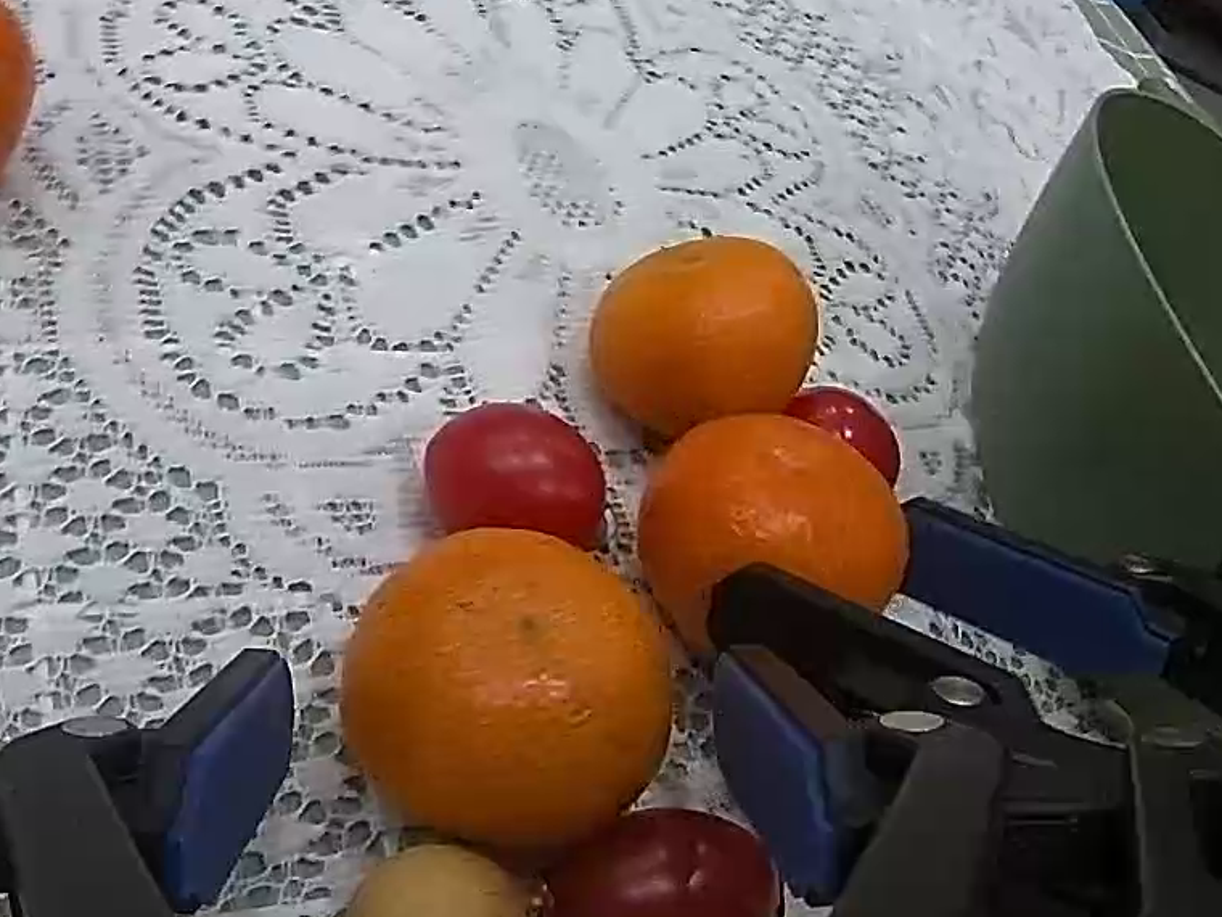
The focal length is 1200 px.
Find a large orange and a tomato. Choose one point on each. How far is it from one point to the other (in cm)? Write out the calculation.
Large orange: pixel (743, 493), depth ≈ 18.9 cm
Tomato: pixel (502, 464), depth ≈ 19.6 cm
Difference across the image ≈ 3.9 cm
Depth difference = 19.6 − 18.9 = 0.7 cm
Straight-line distance = √(difference across the image² + depth difference²) = √(3.9² + 0.7²) = 4.0 cm
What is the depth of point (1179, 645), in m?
0.174
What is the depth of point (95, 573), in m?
0.174
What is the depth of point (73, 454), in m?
0.185
